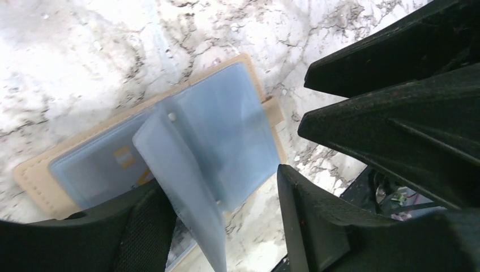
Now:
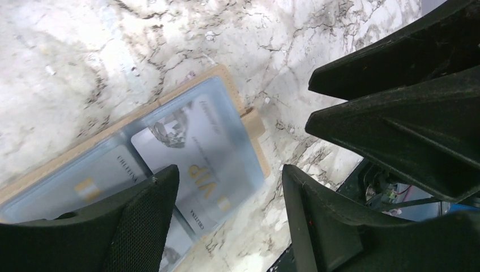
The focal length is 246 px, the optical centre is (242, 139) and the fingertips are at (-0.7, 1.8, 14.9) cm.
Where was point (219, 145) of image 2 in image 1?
[241, 128]
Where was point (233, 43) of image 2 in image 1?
[255, 36]
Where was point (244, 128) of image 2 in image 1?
[264, 115]
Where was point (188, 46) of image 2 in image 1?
[215, 34]
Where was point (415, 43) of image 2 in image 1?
[427, 30]
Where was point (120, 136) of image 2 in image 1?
[154, 111]
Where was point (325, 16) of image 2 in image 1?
[338, 18]
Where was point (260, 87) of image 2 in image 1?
[278, 79]
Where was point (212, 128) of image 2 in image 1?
[236, 111]
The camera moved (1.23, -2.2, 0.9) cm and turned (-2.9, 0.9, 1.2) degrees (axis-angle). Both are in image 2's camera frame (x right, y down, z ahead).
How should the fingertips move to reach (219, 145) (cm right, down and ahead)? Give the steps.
Match in image 1: (241, 128)
Lens distortion: small
With the camera's turn undone = (241, 128) rotated by (2.9, -0.9, -1.2) degrees = (237, 116)
Parallax in y = 116 − 145 = -29 px
Pixels from centre = 116 − 139 = -23 px
Depth = (focal length × move down − pixels from centre × move ahead) / parallax = (246 × (-2.2) − (-23) × 0.9) / (-29) = (-541.2 − (-20.7)) / (-29) = -520.5 / (-29) = 17.9 cm
Right of the camera = (x − centre x) × depth / focal length = (219 − 242) × 17.9 / 246 = -1.7 cm
Down from the camera = (y − centre y) × depth / focal length = (145 − 139) × 17.9 / 246 = 0.4 cm
From the fingertips = (right, down, depth) − fingertips = (-1.7, 0.4, 17.9) − (-0.7, 1.8, 14.9) = (-1.0, -1.4, 3.0) cm
Between the fingers? no
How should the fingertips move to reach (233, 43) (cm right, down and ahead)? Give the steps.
Match in image 1: (255, 36)
Lens distortion: small
With the camera's turn undone = (255, 36) rotated by (2.9, -0.9, -1.2) degrees = (249, 21)
Parallax in y = 21 − 43 = -22 px
Pixels from centre = 21 − 139 = -118 px
Depth = (focal length × move down − pixels from centre × move ahead) / parallax = (246 × (-2.2) − (-118) × 0.9) / (-22) = (-541.2 − (-106.2)) / (-22) = -435 / (-22) = 19.8 cm
Right of the camera = (x − centre x) × depth / focal length = (233 − 242) × 19.8 / 246 = -0.7 cm
Down from the camera = (y − centre y) × depth / focal length = (43 − 139) × 19.8 / 246 = -7.7 cm
From the fingertips = (right, down, depth) − fingertips = (-0.7, -7.7, 19.8) − (-0.7, 1.8, 14.9) = (0.0, -9.5, 4.9) cm
Between the fingers? no
